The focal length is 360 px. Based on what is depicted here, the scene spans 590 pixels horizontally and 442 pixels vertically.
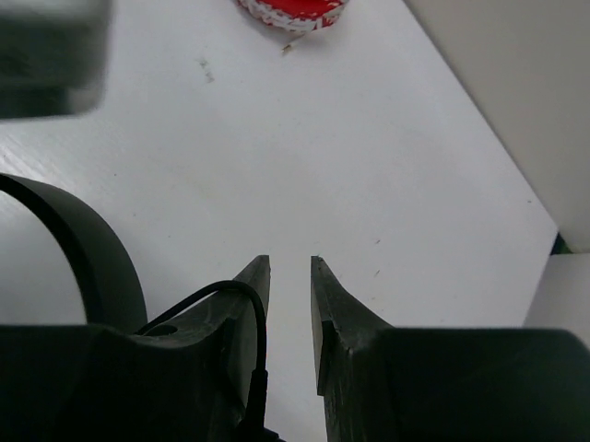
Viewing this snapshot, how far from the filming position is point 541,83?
0.473 m

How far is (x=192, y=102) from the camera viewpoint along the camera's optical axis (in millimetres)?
339

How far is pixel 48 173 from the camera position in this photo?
27.7 cm

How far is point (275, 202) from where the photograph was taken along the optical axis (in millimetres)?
368

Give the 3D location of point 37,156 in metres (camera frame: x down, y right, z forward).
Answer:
(-0.048, -0.205, 0.275)

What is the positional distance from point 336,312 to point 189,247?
26.0 cm

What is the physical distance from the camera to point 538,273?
22.90 inches

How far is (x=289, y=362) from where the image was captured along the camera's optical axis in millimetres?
355

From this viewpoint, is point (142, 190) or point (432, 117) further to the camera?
point (432, 117)

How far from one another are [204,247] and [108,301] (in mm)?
213

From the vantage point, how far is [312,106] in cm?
40.4

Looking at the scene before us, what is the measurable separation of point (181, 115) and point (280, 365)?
0.255m

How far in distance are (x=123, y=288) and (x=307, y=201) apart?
269mm

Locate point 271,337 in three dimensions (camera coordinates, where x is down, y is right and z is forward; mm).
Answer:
(115, -31, 349)

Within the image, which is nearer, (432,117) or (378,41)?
(378,41)

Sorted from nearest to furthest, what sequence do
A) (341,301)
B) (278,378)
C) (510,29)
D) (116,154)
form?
(341,301) → (116,154) → (278,378) → (510,29)

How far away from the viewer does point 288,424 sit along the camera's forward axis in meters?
0.346

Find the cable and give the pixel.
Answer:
(227, 286)
